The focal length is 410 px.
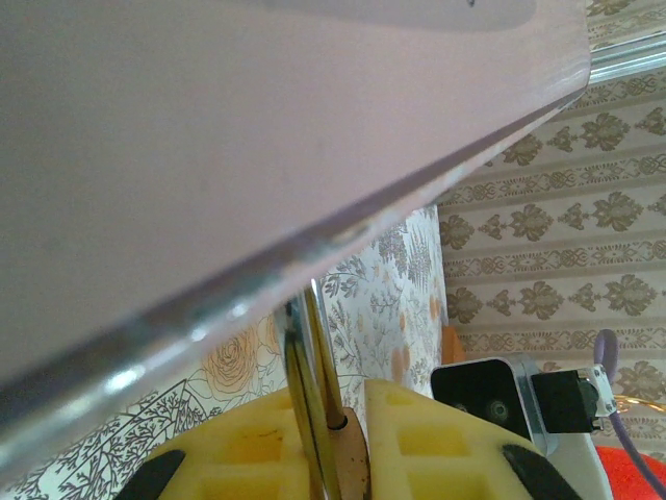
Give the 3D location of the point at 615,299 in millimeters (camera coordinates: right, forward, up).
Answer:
(468, 673, -82)

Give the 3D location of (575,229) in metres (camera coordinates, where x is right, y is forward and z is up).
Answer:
(0.420, 0.705, 0.037)

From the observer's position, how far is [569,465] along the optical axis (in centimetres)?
15.6

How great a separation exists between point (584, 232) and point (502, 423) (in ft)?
2.157

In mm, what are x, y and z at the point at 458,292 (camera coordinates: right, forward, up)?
(233, 776, -79)

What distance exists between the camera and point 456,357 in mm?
643

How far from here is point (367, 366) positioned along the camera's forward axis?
33.0cm

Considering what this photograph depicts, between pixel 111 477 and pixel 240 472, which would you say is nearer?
pixel 240 472

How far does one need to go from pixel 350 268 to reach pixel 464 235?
1.701 feet

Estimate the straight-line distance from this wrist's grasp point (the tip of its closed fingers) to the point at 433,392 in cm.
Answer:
10.1

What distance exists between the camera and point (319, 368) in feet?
0.229

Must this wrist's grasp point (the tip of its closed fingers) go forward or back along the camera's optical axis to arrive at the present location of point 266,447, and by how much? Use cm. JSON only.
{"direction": "back", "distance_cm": 2.6}

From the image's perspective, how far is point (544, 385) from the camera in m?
0.162

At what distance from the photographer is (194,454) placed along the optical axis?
2.44 inches

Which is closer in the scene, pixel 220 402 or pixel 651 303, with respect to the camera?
pixel 220 402

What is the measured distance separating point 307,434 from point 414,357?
431 millimetres

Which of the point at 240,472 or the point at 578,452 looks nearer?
the point at 240,472

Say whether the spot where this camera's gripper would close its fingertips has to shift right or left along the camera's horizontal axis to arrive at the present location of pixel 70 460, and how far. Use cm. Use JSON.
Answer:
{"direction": "left", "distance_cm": 7.6}

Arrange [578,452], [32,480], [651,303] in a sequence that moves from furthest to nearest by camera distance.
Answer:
[651,303]
[578,452]
[32,480]

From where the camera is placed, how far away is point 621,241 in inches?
26.60

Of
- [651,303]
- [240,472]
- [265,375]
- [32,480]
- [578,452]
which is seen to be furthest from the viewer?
[651,303]

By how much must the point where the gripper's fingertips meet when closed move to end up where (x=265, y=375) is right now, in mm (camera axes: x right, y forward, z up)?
(-37, 106, -27)

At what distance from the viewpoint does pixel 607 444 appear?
54.4 cm

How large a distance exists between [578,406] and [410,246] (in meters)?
0.368

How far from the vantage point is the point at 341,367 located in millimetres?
284

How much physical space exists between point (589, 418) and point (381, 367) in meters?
0.220
